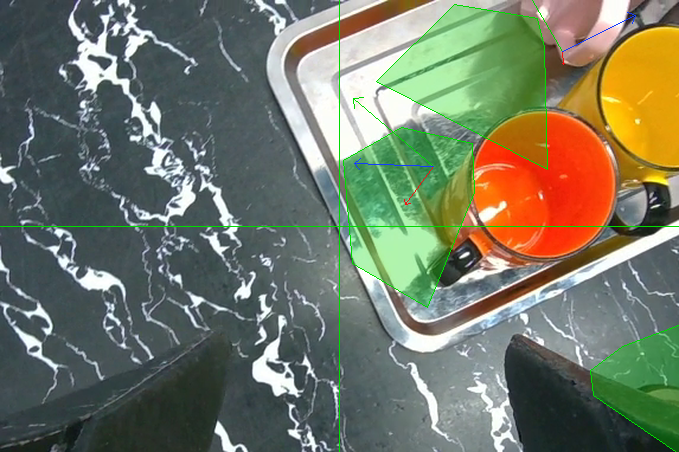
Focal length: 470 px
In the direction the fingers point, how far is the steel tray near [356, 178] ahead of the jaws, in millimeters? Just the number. 199
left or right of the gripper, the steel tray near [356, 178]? left
